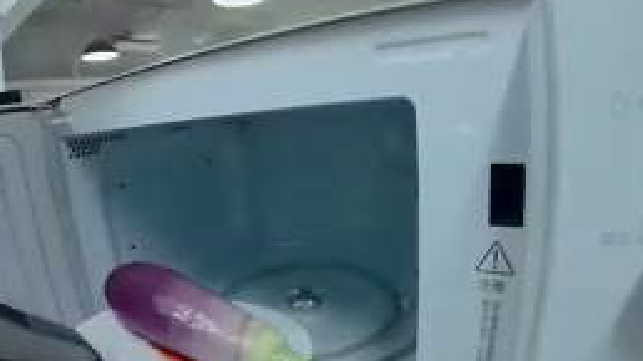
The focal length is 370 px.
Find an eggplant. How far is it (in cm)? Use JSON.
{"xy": [193, 309], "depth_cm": 20.4}
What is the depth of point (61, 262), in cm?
28.8
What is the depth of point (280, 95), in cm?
16.3
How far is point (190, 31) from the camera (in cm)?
552.0
